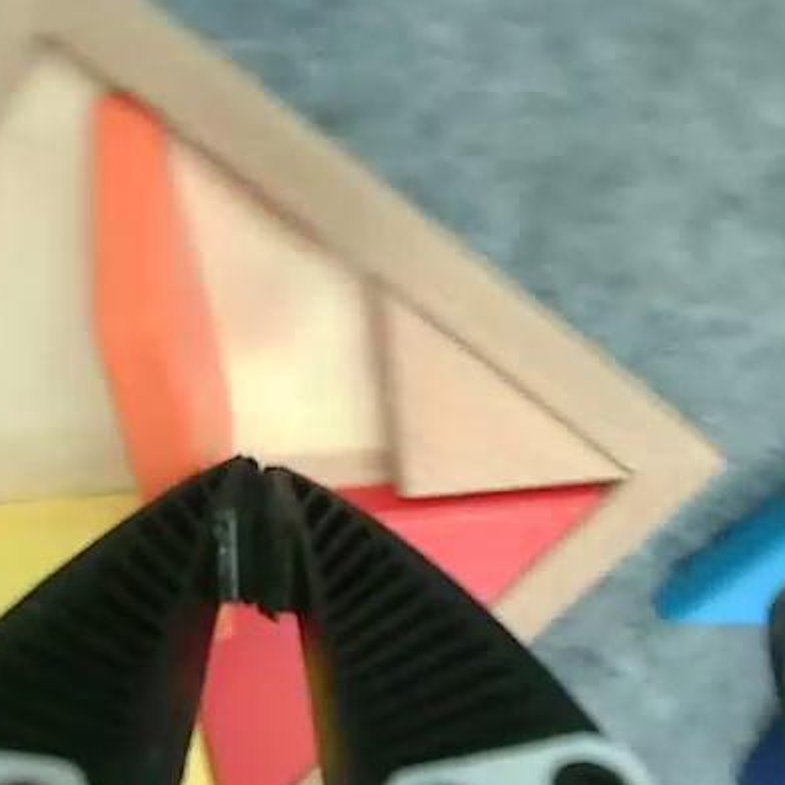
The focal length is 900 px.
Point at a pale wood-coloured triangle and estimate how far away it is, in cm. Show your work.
Position in the image: (470, 434)
Opposite edges: (420, 496), (508, 379)
Apparent span = √((508 - 420)² + (496 - 379)²) = 146 px
Actual span ≈ 2.3 cm
Depth = focal length · actual span / apparent span = 900 · 2.3 / 146 = 14.2 cm
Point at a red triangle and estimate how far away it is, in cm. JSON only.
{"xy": [484, 536], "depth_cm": 13.8}
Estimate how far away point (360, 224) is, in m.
0.123
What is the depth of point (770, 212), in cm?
12.8
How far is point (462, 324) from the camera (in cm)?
12.7
